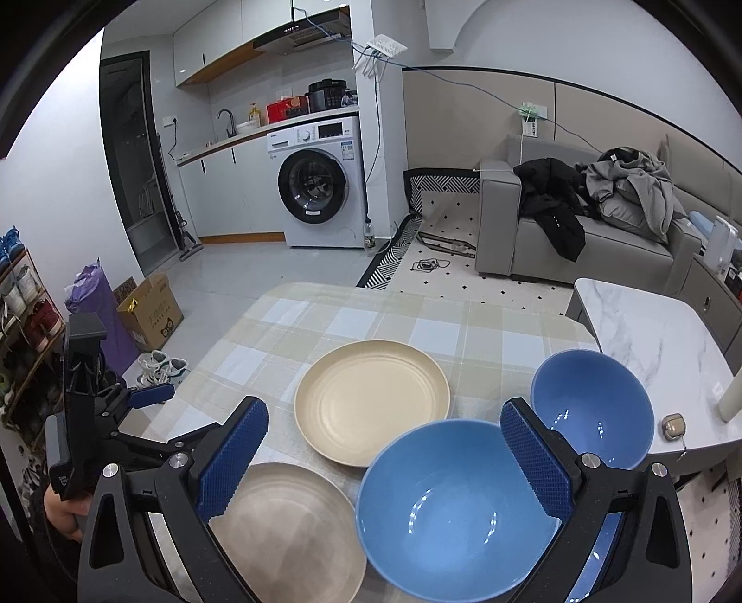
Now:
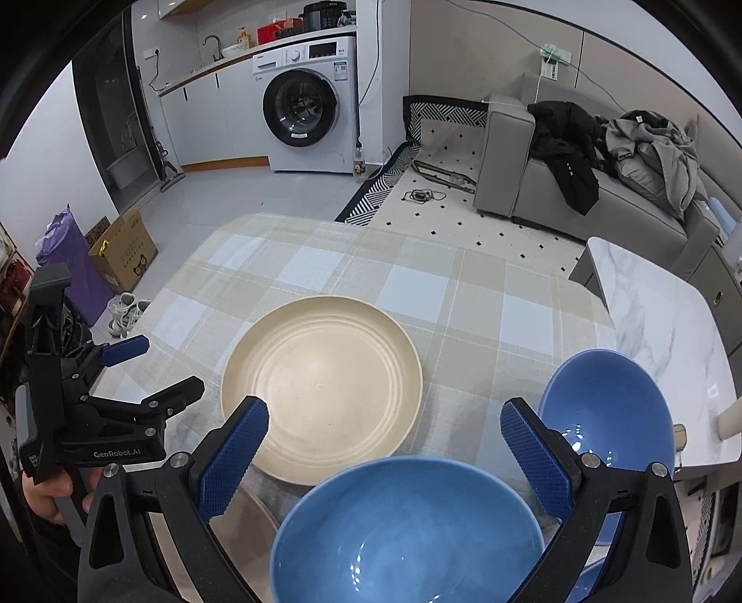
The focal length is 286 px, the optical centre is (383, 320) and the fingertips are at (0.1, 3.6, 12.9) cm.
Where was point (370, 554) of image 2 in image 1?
[422, 515]
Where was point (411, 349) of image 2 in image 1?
[439, 373]
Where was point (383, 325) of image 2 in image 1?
[416, 358]
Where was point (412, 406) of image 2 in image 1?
[443, 410]
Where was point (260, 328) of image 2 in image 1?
[319, 367]
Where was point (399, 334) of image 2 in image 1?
[429, 363]
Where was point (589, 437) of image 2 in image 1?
[587, 437]
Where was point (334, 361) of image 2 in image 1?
[382, 387]
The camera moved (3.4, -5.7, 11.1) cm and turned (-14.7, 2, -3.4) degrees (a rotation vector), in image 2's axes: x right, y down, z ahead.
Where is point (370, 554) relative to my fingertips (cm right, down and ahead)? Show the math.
In image 1: (422, 515)
Lens distortion: too large to triangulate
Depth by eye ≈ 18.5 cm
Right of the camera ≈ -1.2 cm
Down from the camera ≈ 20.4 cm
From the fingertips = (right, down, depth) − fingertips = (-1.2, 20.4, 18.5) − (0.1, 3.6, 12.9) = (-1.3, 16.8, 5.6) cm
Between the fingers? no
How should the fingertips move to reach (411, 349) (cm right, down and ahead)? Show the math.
In image 1: (439, 373)
Lens distortion: small
Without the rotation = (439, 373) rotated by (14.7, -2, 3.4) degrees = (427, 302)
Disparity in y = 302 − 349 = -47 px
Pixels from centre = 302 − 320 = -18 px
Depth = (focal length × move down − pixels from centre × move ahead) / disparity = (286 × (-5.7) − (-18) × 11.1) / (-47) = (-1630.2 − (-199.8)) / (-47) = -1430.4 / (-47) = 30.4 cm
Right of the camera = (x − centre x) × depth / focal length = (411 − 383) × 30.4 / 286 = 3.0 cm
Down from the camera = (y − centre y) × depth / focal length = (349 − 320) × 30.4 / 286 = 3.1 cm
From the fingertips = (right, down, depth) − fingertips = (3.0, 3.1, 30.4) − (0.1, 3.6, 12.9) = (2.9, -0.5, 17.5) cm
Between the fingers? no
